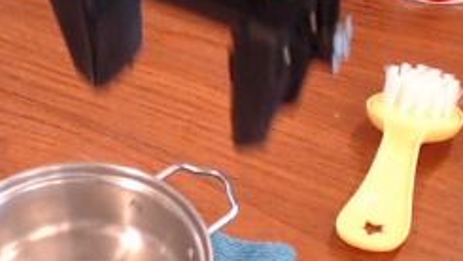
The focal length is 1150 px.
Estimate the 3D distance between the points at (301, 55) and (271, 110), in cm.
1.9
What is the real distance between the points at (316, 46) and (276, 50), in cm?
1.1
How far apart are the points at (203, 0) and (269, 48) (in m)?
0.03
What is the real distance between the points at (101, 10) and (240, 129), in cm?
5.6
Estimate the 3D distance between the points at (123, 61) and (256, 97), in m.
0.07
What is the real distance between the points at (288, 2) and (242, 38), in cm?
1.5
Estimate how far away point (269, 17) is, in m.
0.30
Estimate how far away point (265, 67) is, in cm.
30.6
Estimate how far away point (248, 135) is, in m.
0.33
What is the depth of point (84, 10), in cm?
33.4
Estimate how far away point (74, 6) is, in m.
0.34
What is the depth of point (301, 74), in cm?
33.6
